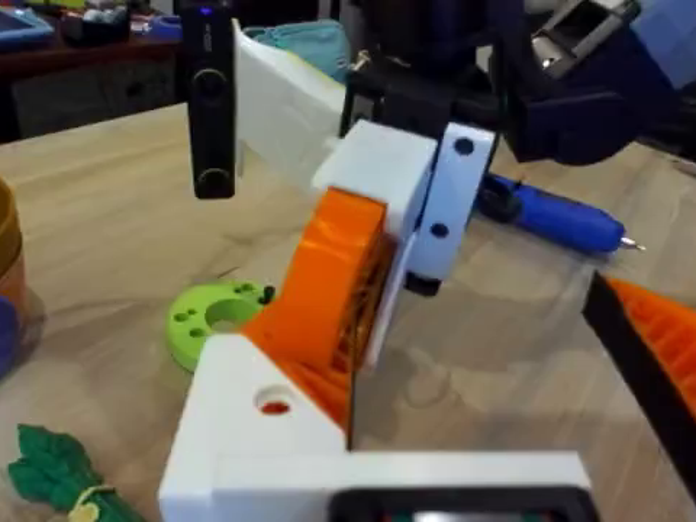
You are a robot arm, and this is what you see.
The scene depth at the blue screwdriver seen at <563, 219> is 53.3 cm.
Comparing pixel <163, 86> with the green vegetable seen at <60, 467>, the nearer to the camera is the green vegetable seen at <60, 467>.
Between pixel <157, 100> and pixel <413, 411>, the one that comes first in depth is pixel <413, 411>.
The camera's distance to the lime-green disc seen at <215, 322> comes out to 36.5 cm.
The distance from the camera to pixel <192, 276> minus the distance to pixel <73, 332> comes out to 6.7 cm.
